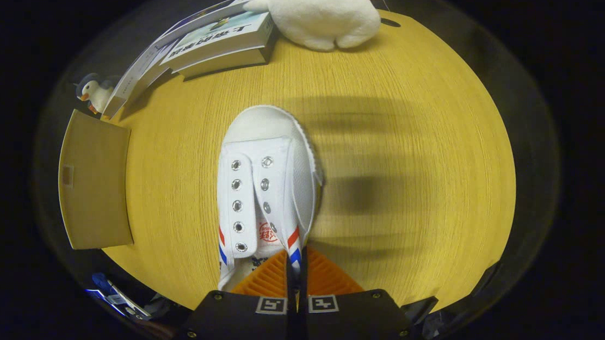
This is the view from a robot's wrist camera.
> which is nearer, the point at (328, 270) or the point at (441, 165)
point at (328, 270)
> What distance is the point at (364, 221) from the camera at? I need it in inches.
6.5
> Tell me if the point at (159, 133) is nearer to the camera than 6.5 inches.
no
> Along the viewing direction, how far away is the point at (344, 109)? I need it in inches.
7.1
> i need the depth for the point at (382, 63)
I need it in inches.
7.1
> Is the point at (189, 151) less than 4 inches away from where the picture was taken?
no
